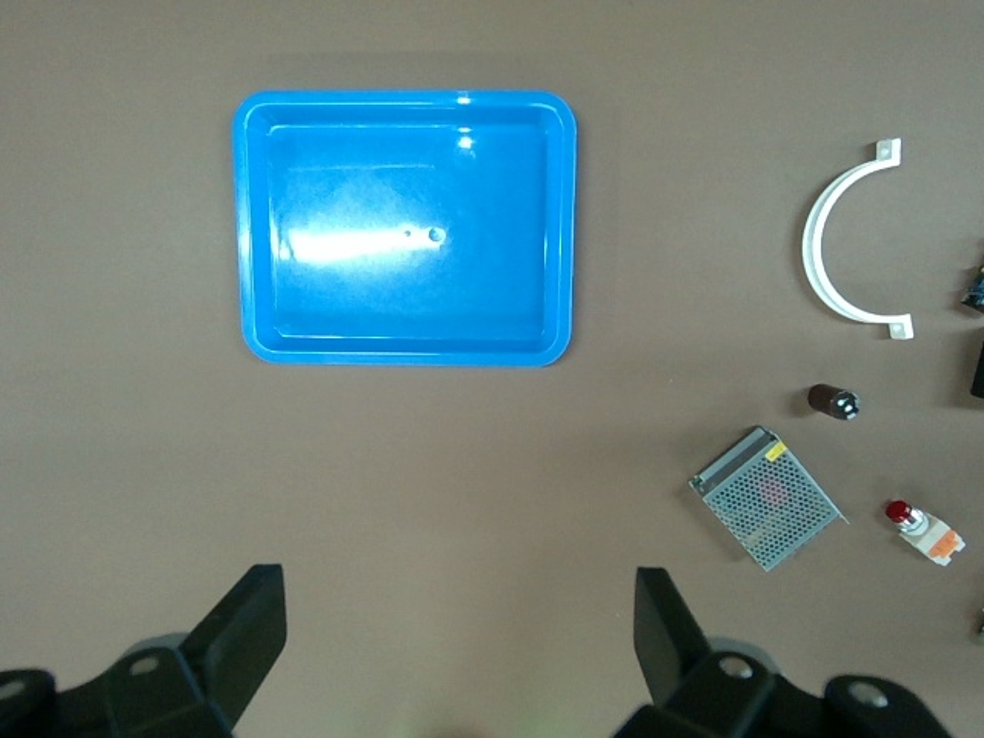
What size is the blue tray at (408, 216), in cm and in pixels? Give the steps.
True span ≈ 33.0 cm
Opposite edges: (239, 228), (572, 228)
Apparent span = 572 − 239 = 333 px
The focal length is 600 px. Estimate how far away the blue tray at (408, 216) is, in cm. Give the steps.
Distance from the camera = focal length × true span ÷ apparent span = 600 × 33.0 ÷ 333 = 59.5 cm
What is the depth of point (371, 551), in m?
0.665
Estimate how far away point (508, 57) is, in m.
0.587
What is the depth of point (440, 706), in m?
0.693
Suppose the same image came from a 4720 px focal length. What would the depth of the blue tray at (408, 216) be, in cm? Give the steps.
Distance from the camera = focal length × true span ÷ apparent span = 4720 × 33.0 ÷ 333 = 467.7 cm
